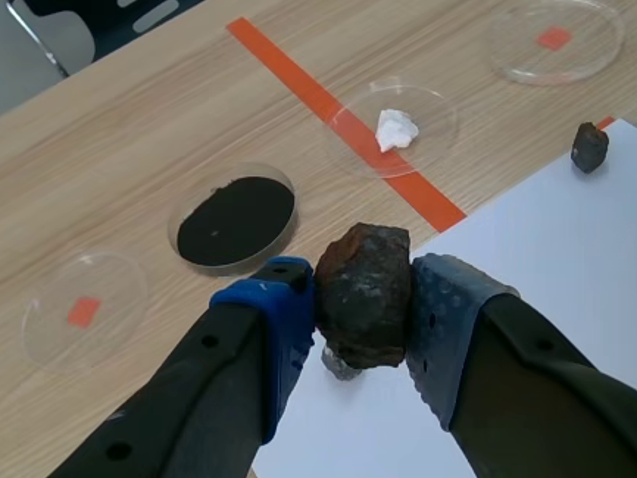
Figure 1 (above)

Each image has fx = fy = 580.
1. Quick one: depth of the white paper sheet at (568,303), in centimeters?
From the lens, the white paper sheet at (568,303) is about 29.1 cm away.
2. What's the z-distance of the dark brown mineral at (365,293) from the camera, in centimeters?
The camera sees the dark brown mineral at (365,293) at a depth of 12.4 cm.
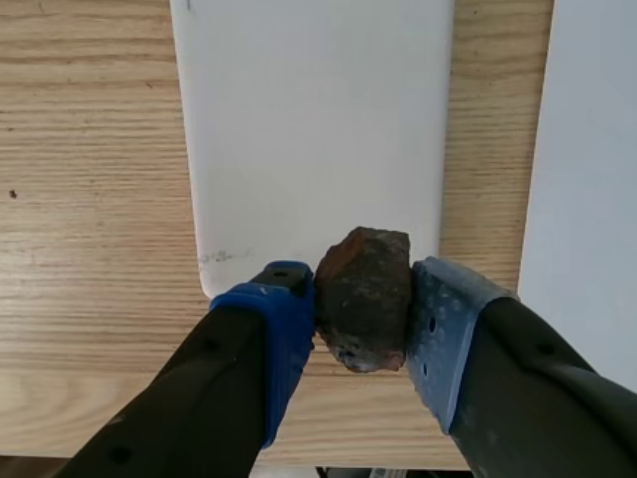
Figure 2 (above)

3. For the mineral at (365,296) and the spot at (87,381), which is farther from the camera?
Comparing how far the mineral at (365,296) and the spot at (87,381) are from the camera, the farther is the spot at (87,381).
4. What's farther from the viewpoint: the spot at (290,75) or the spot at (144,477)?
Of the spot at (290,75) and the spot at (144,477), the more distant from the viewpoint is the spot at (290,75).
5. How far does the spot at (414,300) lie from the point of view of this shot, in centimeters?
The spot at (414,300) is at a depth of 12.4 cm.
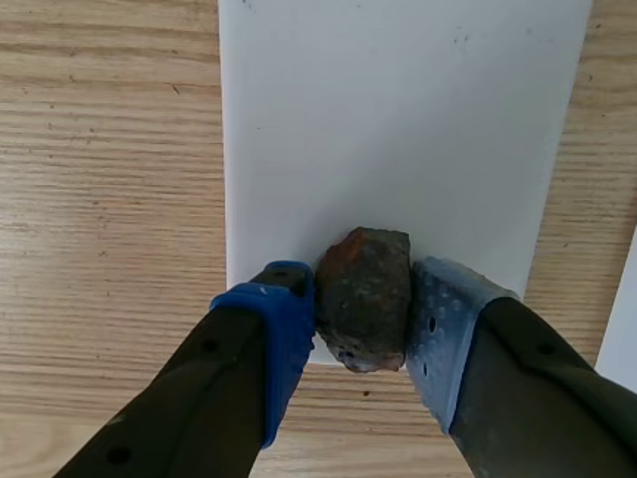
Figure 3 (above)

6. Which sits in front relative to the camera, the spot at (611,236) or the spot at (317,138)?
Looking at the spot at (611,236) and the spot at (317,138), what sits nearer the lens is the spot at (317,138).
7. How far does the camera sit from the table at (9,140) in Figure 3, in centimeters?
The table at (9,140) in Figure 3 sits 11.8 cm from the camera.
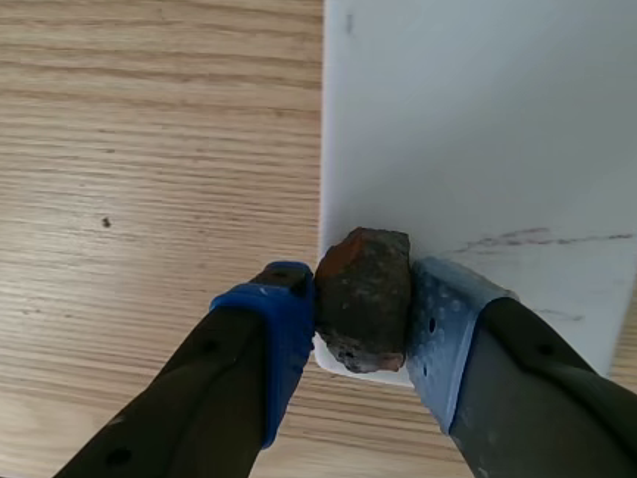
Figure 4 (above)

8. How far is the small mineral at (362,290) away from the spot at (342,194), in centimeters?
Measured point to point, the small mineral at (362,290) and the spot at (342,194) are 2.4 cm apart.
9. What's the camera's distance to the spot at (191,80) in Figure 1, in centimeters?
Along the camera's viewing axis, the spot at (191,80) in Figure 1 is 49.9 cm out.
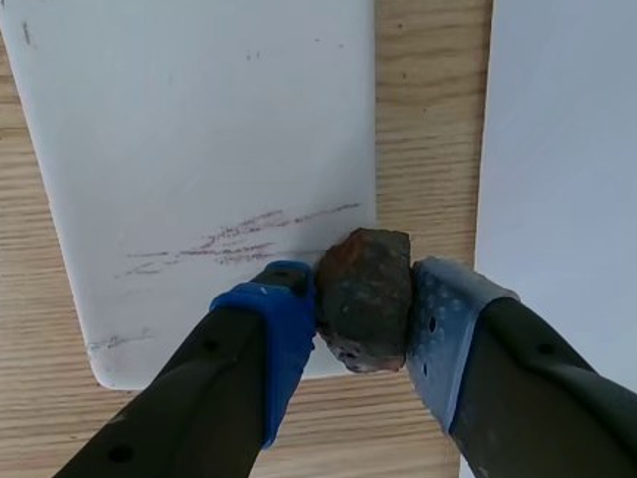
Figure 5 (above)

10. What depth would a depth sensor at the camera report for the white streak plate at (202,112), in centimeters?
The white streak plate at (202,112) appears at a camera distance of 9.9 cm.
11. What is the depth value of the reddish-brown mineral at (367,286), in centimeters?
The photo places the reddish-brown mineral at (367,286) at a depth of 12.2 cm.
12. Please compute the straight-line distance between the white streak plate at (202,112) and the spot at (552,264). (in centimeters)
Taking depth into account, the white streak plate at (202,112) and the spot at (552,264) are 8.4 cm apart.
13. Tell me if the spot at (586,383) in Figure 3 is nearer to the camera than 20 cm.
Yes.
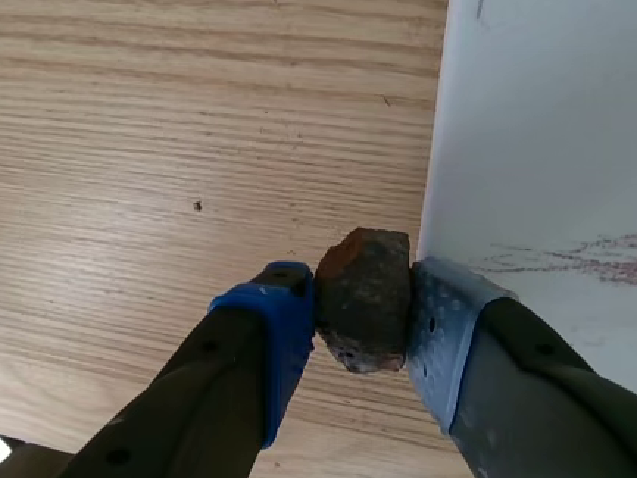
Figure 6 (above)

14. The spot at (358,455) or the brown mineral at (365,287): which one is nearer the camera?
Out of the spot at (358,455) and the brown mineral at (365,287), closest to the camera is the brown mineral at (365,287).
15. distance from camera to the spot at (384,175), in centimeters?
The camera is separated from the spot at (384,175) by 12.2 cm.
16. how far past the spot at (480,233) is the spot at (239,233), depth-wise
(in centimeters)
Along the depth axis, the spot at (239,233) lies beyond the spot at (480,233) by 2.9 cm.
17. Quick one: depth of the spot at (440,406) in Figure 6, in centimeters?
The spot at (440,406) in Figure 6 appears at a camera distance of 11.9 cm.
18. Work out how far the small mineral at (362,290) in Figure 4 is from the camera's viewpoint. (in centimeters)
The camera is separated from the small mineral at (362,290) in Figure 4 by 12.3 cm.
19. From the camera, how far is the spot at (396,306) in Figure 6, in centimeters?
Relative to the camera, the spot at (396,306) in Figure 6 sits at a depth of 12.4 cm.
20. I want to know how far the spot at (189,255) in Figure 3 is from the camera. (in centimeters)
From where the picture was taken, the spot at (189,255) in Figure 3 is about 12.8 cm away.
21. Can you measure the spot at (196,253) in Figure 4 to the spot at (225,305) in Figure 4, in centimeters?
The spot at (196,253) in Figure 4 and the spot at (225,305) in Figure 4 sit about 2.7 cm from each other.
